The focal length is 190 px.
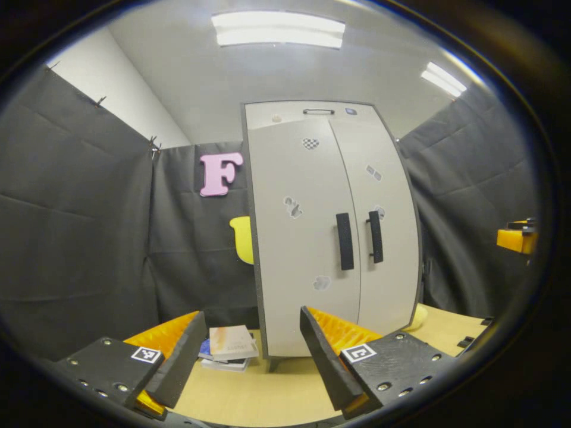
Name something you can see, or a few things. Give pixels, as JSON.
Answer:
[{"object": "shoe cabinet", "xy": [331, 238]}, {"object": "light wood table", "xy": [283, 398]}]

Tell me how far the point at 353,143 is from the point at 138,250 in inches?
45.17

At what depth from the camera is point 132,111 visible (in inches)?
44.05

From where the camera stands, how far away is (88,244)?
1.517ft

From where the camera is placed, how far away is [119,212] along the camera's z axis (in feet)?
2.306

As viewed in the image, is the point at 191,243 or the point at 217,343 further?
the point at 191,243

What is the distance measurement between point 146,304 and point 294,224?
0.925 meters

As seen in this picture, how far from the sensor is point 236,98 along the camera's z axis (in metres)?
2.050

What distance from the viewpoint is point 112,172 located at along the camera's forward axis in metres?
0.679

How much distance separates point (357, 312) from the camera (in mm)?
452

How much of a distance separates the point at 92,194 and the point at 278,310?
953mm

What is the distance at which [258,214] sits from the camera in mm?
512

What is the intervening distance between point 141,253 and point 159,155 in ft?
2.643

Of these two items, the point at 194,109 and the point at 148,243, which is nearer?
the point at 148,243

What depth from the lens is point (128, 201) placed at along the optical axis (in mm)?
786

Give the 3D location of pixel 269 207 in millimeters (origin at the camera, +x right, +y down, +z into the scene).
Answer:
(-43, -21, 509)

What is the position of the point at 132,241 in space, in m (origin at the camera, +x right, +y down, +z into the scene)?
(-0.797, 0.165, 0.758)

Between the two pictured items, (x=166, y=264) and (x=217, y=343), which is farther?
(x=166, y=264)
